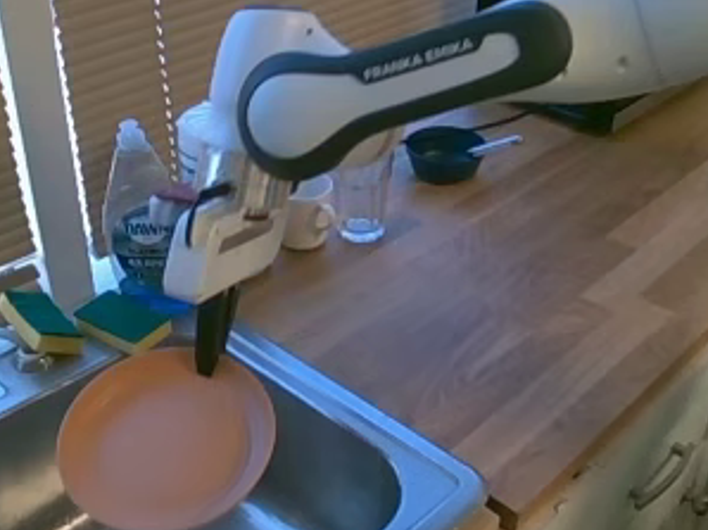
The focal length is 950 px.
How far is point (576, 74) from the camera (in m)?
0.702
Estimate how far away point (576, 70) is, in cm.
69.9
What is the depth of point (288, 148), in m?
0.730
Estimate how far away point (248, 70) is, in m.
0.829
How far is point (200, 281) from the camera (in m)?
0.815
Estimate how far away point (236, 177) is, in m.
0.848
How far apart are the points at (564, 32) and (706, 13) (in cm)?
9.8
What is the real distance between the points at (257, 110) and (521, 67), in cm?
20.1
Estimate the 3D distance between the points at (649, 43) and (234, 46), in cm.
34.4
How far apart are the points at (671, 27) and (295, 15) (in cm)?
31.2
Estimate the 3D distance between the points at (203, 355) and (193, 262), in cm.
14.8
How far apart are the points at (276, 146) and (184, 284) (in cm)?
16.1
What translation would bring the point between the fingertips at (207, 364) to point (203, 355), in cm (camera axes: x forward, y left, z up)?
-1.0, 0.4, 1.1
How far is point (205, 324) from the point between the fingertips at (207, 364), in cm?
4.8
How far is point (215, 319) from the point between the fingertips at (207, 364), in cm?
5.6
